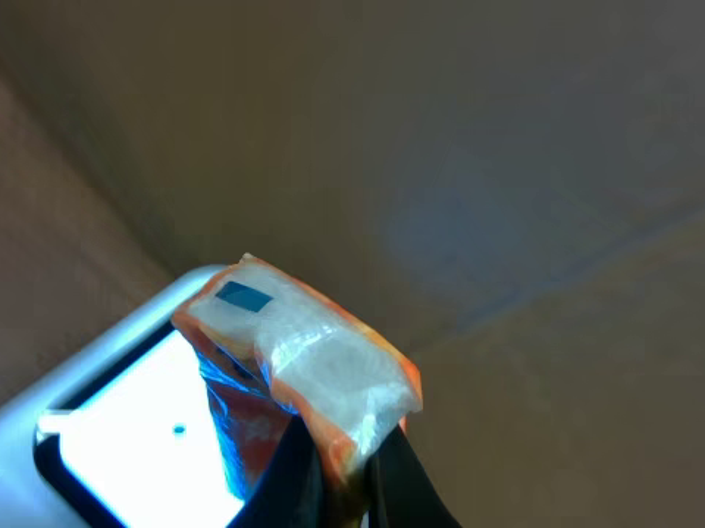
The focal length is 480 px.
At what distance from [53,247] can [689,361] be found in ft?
0.931

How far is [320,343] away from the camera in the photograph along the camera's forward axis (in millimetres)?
91

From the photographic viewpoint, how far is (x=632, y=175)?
0.164m

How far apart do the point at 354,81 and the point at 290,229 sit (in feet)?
0.266

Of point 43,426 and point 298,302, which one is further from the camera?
point 43,426

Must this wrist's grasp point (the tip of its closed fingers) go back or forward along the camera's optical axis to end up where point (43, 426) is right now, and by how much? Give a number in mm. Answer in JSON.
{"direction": "forward", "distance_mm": 40}

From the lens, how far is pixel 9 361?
0.645 feet

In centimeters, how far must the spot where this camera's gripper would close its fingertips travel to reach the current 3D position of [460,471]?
18.6

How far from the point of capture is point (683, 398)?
0.186 m

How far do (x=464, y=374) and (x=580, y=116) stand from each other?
12.6 cm

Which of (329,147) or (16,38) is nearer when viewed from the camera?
(329,147)

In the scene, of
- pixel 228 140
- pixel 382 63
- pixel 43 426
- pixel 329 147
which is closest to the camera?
pixel 43 426

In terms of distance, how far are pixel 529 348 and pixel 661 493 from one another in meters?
0.087

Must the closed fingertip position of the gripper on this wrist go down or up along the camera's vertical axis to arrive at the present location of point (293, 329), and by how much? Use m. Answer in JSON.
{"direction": "up", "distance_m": 0.022}

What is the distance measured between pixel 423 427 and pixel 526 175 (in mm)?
145

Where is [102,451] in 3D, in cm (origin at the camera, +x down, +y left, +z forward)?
(5.5, 7.4, 14.0)

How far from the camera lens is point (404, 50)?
0.184 metres

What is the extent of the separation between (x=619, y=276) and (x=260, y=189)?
16.6cm

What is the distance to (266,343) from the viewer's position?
3.54 inches

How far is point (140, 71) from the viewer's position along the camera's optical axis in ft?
0.818

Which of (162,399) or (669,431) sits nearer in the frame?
(162,399)

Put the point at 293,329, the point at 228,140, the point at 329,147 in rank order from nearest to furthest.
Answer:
the point at 293,329
the point at 329,147
the point at 228,140

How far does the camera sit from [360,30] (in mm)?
189

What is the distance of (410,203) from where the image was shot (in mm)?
208

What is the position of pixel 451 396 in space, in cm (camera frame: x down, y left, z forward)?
(6.7, -5.0, 23.8)

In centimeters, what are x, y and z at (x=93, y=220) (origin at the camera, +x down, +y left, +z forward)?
(-2.3, 13.8, 25.4)

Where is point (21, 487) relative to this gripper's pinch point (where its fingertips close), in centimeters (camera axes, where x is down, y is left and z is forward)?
(2.6, 9.1, 3.5)
